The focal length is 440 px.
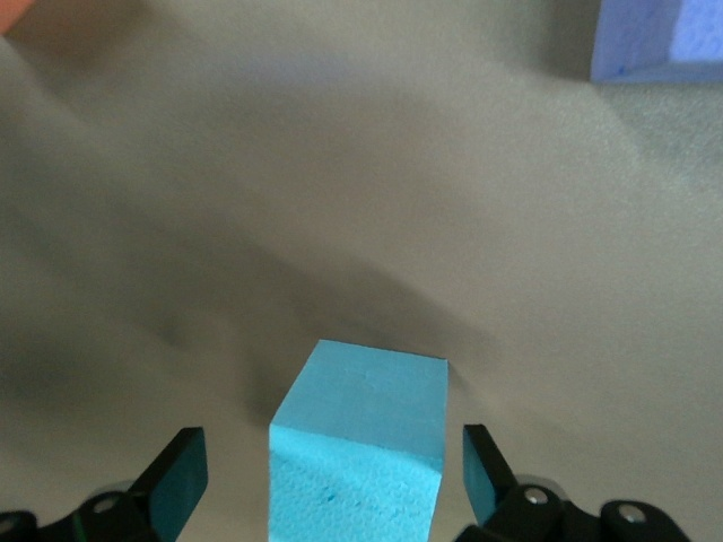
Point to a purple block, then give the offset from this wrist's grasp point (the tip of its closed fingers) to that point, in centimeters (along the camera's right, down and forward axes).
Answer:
(660,40), offset (7.6, -11.1, -6.9)

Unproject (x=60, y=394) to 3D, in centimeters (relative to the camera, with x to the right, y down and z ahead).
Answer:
(-16.9, 6.8, 24.0)

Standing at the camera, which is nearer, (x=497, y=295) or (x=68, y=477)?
(x=497, y=295)

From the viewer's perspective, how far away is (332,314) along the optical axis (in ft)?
0.631

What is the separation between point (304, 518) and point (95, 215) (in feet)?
0.518

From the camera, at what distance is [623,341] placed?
0.567ft

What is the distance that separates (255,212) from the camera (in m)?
0.183

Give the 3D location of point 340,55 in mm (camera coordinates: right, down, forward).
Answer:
(-8, -78, 156)

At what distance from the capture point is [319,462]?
0.141 meters

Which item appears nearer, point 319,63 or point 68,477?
point 319,63

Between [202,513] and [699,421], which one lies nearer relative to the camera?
[699,421]

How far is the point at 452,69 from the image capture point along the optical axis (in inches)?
5.95

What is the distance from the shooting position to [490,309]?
179 millimetres

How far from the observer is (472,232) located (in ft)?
0.554

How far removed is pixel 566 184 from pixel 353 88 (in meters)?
0.085

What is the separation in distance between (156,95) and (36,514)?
0.925 ft

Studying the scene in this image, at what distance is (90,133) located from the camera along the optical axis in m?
0.184

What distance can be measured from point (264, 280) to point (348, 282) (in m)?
0.038

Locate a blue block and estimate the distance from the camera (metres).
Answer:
(362,440), 0.139 metres
